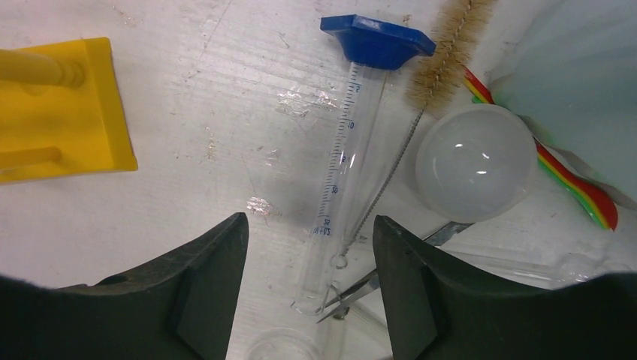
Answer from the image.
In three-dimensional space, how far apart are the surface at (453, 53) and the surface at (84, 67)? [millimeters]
204
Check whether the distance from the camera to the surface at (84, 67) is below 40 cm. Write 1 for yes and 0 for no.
1
